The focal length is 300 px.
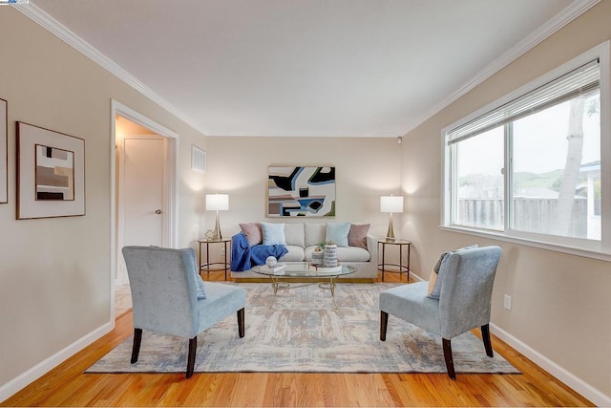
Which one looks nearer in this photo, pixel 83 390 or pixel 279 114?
pixel 83 390

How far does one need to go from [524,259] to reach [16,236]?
3.59m

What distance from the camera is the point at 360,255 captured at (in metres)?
4.32

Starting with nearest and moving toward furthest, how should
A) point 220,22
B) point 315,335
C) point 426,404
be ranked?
1. point 426,404
2. point 220,22
3. point 315,335

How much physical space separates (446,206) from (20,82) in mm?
4052

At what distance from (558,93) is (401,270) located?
336 centimetres

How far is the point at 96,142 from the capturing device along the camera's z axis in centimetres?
255

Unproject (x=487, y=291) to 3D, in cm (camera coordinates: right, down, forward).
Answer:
(135, 65, 219)

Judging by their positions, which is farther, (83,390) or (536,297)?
(536,297)

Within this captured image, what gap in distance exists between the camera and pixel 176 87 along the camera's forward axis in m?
3.24

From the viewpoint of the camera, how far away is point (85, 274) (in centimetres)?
241

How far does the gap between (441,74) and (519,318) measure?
2.26 m

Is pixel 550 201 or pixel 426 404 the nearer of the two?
pixel 426 404

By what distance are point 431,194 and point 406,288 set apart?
1.95 metres

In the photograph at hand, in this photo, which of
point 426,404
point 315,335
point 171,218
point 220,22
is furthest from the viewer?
point 171,218

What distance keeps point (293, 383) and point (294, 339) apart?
59cm

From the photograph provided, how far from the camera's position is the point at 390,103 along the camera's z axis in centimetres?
371

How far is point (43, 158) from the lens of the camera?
202 centimetres

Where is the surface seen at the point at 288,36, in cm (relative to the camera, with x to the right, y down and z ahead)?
(-13, -126, 223)

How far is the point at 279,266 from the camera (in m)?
3.48

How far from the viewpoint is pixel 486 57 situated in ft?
8.34

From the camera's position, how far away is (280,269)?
3.31 m

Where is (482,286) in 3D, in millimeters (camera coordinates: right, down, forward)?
(1280, 593, 2133)
